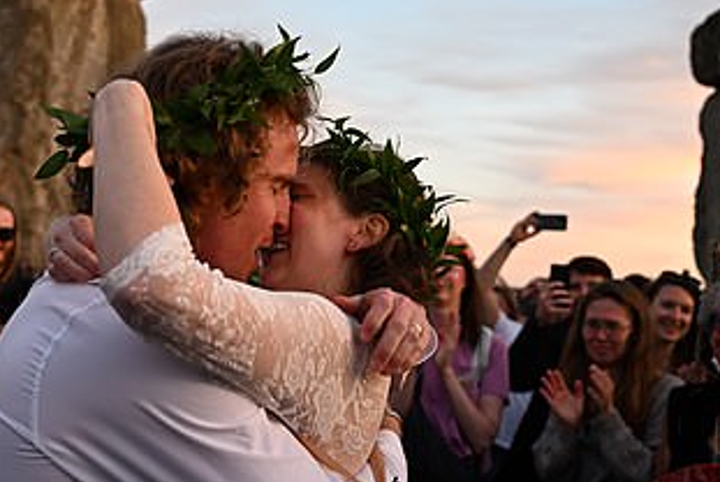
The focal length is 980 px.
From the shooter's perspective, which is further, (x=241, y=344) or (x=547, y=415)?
(x=547, y=415)

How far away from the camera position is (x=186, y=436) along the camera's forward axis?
132 cm

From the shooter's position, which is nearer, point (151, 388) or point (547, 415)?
point (151, 388)

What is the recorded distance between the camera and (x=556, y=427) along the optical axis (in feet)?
15.2

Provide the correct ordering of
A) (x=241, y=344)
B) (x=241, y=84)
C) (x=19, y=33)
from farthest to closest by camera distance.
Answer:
(x=19, y=33)
(x=241, y=84)
(x=241, y=344)

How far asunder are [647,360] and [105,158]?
12.8 feet

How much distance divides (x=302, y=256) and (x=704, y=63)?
10.2 meters

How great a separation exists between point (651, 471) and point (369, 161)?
9.01ft

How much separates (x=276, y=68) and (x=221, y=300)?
1.76ft

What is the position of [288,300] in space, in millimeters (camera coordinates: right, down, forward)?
(-106, 86, 1436)

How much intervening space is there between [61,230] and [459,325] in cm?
370

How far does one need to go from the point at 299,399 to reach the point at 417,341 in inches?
10.6

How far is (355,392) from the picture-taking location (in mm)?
1536

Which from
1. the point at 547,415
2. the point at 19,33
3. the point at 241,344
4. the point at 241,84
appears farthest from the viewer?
the point at 19,33

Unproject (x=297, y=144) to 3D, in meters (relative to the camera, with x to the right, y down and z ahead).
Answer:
(-0.11, -0.17, 1.76)

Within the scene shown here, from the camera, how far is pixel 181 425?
132 centimetres

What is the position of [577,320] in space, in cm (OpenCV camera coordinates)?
(108, 40, 499)

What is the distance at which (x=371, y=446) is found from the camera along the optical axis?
5.19 ft

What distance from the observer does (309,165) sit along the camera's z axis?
204cm

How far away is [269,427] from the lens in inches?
54.3

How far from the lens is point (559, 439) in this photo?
4607 millimetres

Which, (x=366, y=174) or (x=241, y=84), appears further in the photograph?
(x=366, y=174)

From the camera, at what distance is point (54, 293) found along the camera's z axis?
5.03 feet
